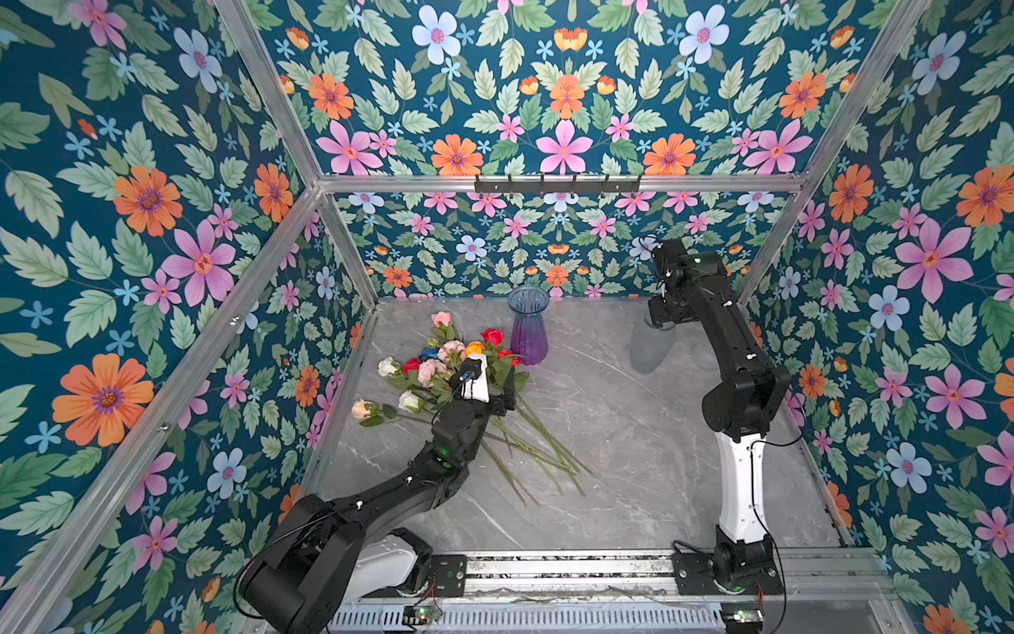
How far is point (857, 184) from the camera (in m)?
0.82
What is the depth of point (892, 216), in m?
0.74
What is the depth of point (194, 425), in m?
0.64
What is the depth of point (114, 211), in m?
0.52
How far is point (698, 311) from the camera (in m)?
0.66
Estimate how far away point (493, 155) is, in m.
0.90
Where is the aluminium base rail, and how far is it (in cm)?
(559, 593), 73.5 cm
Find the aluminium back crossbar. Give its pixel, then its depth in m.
(562, 185), 0.938 m
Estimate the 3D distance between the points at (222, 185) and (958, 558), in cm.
139.9
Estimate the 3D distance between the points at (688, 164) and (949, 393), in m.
0.66
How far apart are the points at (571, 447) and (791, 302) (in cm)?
70.2
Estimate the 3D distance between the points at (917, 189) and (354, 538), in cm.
104.1
